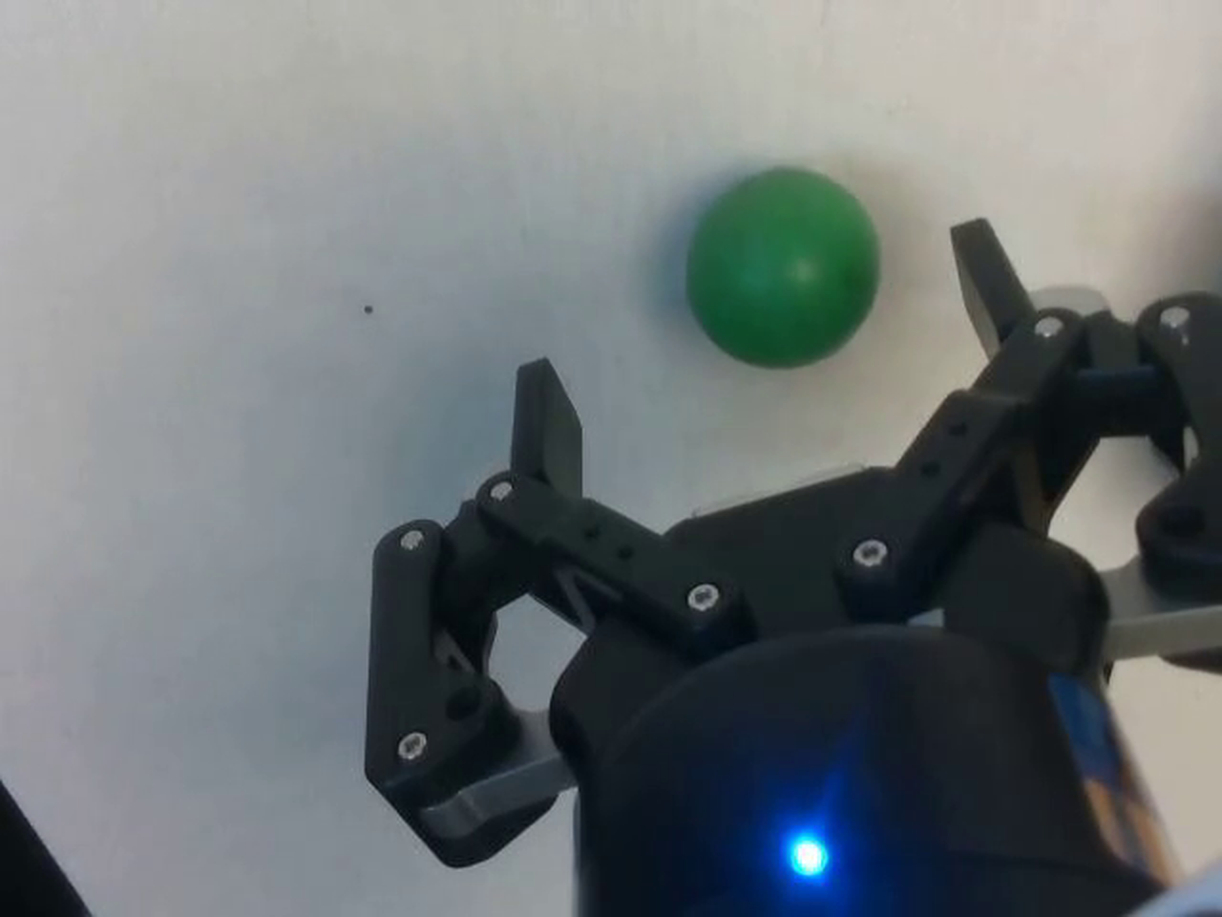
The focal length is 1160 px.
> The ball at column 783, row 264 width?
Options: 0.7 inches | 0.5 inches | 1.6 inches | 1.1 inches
1.6 inches
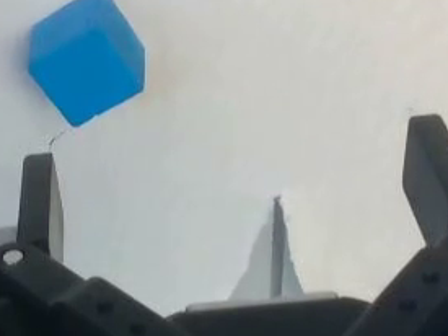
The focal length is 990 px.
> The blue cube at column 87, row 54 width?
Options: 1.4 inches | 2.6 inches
2.6 inches
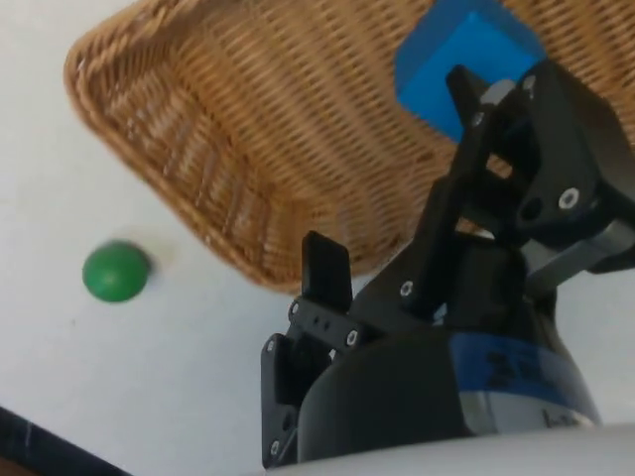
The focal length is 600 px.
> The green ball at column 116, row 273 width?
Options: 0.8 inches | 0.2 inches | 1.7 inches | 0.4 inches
1.7 inches
